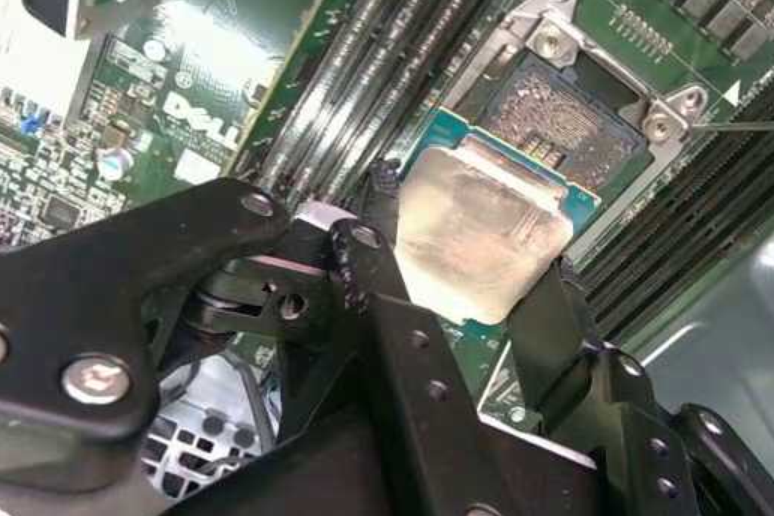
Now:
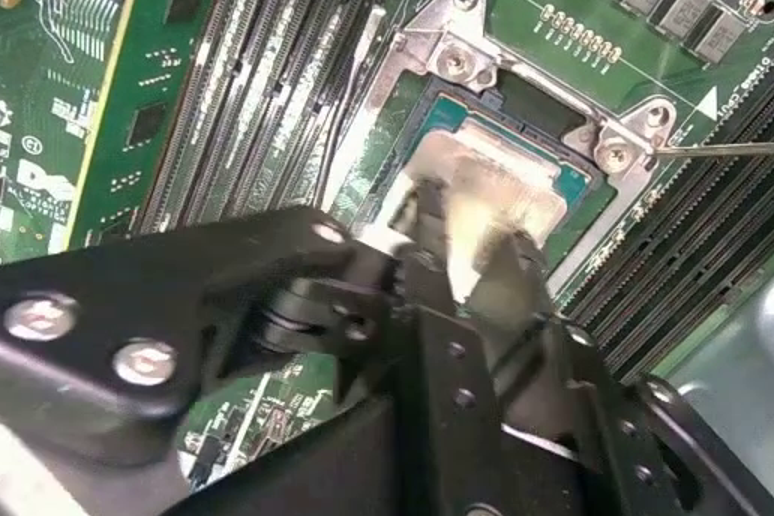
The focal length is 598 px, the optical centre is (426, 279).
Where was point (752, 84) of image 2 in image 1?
[767, 81]
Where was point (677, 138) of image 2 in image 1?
[705, 119]
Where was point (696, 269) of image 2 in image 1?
[708, 226]
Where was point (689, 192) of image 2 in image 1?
[709, 163]
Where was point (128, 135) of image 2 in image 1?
[294, 76]
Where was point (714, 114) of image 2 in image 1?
[736, 102]
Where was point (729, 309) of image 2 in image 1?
[730, 262]
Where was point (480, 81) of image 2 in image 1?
[563, 59]
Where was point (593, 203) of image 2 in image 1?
[634, 166]
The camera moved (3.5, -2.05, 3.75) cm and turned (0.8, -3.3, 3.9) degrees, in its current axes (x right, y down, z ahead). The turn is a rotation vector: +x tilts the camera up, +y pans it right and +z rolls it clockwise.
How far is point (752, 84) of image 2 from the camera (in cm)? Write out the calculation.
In image 1: (767, 81)
Lens distortion: small
Without the rotation = (767, 81) rotated by (-0.8, 3.3, -3.9) degrees = (798, 59)
Disparity in x = 798 - 752 = 46 px
Pixels from centre = 798 - 426 = 372 px
Depth = (focal length * move right - pixels from centre * move ahead) / disparity = (598 * 3.5 - 372 * 3.75) / 46 = (2093 - 1395) / 46 = 698 / 46 = 15.2 cm
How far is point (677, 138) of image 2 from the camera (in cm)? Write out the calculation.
In image 1: (705, 119)
Lens distortion: small
Without the rotation = (705, 119) rotated by (-0.8, 3.3, -3.9) degrees = (735, 103)
Disparity in x = 735 - 677 = 58 px
Pixels from centre = 735 - 426 = 309 px
Depth = (focal length * move right - pixels from centre * move ahead) / disparity = (598 * 3.5 - 309 * 3.75) / 58 = (2093 - 1158.75) / 58 = 934.25 / 58 = 16.1 cm
